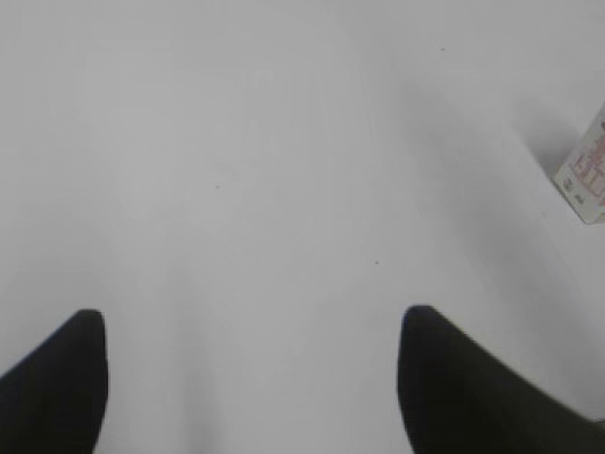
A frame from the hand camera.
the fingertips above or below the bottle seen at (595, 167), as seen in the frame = below
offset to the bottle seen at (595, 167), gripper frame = right by 26.8 centimetres, down by 7.4 centimetres and forward by 32.2 centimetres
